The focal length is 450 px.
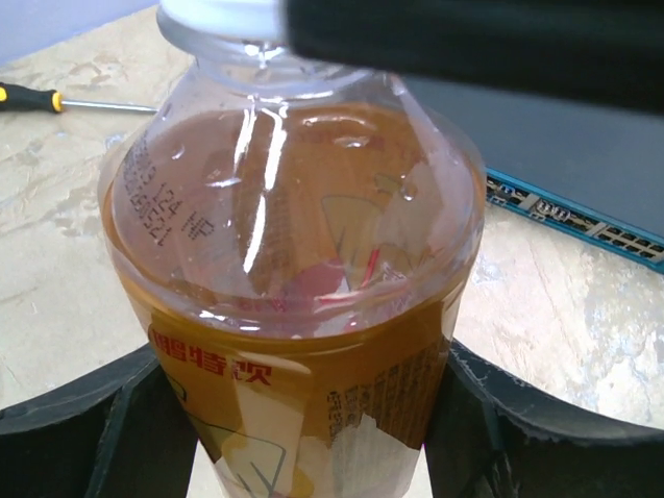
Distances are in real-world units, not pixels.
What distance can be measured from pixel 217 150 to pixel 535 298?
398 millimetres

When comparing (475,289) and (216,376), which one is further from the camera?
(475,289)

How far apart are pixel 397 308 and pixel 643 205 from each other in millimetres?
445

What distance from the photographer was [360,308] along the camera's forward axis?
63 millimetres

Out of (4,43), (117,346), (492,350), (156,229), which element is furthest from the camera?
(4,43)

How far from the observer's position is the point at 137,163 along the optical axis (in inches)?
2.68

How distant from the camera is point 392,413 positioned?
8.4cm

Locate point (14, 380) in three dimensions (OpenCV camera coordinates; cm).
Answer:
(-23.5, 9.7, 33.0)

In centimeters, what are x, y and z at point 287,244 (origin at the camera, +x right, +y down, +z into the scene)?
(-0.6, -0.1, 6.4)

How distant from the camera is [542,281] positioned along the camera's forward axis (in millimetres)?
412

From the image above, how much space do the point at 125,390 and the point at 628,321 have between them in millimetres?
446

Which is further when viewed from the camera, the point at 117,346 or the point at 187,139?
the point at 117,346

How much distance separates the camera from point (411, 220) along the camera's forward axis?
0.228 feet

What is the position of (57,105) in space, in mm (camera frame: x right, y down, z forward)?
(-257, -134, 420)

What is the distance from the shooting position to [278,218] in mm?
64

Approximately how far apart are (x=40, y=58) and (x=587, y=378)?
60.2 cm

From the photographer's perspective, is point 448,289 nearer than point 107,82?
Yes

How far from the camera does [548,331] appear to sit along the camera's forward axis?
15.44 inches

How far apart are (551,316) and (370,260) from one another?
0.39 meters

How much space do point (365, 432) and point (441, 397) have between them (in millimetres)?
28

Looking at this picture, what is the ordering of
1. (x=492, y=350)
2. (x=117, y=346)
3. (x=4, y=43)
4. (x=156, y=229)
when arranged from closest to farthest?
(x=156, y=229) → (x=117, y=346) → (x=492, y=350) → (x=4, y=43)

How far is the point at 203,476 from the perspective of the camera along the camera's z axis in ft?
1.04

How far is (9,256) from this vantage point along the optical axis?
1.208 feet
